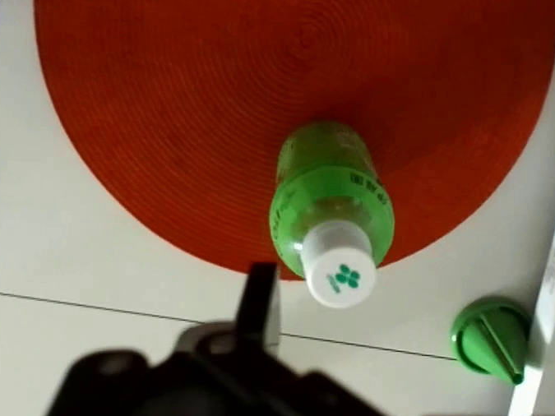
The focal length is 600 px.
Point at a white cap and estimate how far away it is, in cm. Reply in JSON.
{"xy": [339, 264], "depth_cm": 26.2}
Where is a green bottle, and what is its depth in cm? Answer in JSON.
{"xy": [331, 221], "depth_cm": 28.6}
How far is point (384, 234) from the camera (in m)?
0.316
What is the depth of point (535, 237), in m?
0.490
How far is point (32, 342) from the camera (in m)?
0.497
